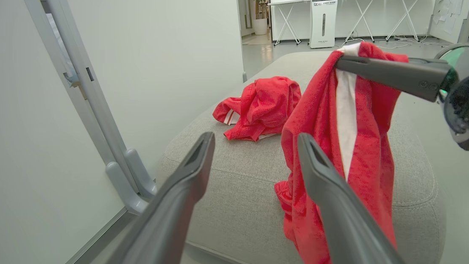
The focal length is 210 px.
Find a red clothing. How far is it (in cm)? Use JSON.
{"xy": [260, 110], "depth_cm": 34.9}
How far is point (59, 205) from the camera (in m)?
0.461
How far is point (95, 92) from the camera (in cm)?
52.0
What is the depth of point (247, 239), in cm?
36.4
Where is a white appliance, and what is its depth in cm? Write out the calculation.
Pixel: (324, 2)
Edges: (311, 20), (335, 22)
Size in the image = √((335 − 311)² + (22 − 20)²) = 24 px
Physical size ≈ 30.9 cm
Depth = focal length × physical size ÷ size in the image = 210 × 30.9 ÷ 24 = 270.4 cm
